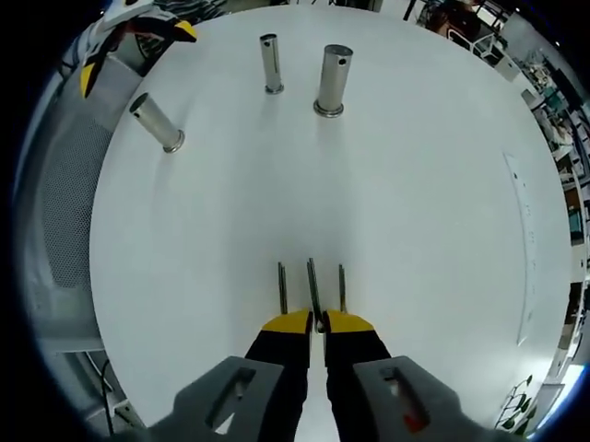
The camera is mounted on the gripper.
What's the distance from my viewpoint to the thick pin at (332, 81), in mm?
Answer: The range from the camera to the thick pin at (332, 81) is 112 mm.
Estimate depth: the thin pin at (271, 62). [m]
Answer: Seen from the camera, the thin pin at (271, 62) lies at a depth of 0.116 m.
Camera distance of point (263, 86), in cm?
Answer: In camera coordinates, point (263, 86) has a depth of 15.5 cm.
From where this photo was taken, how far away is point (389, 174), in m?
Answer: In this image, the depth of point (389, 174) is roughly 0.140 m.
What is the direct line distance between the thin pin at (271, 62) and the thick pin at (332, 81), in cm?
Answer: Measured in 3D, the distance from the thin pin at (271, 62) to the thick pin at (332, 81) is 5.6 cm.
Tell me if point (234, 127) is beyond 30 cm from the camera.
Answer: No.
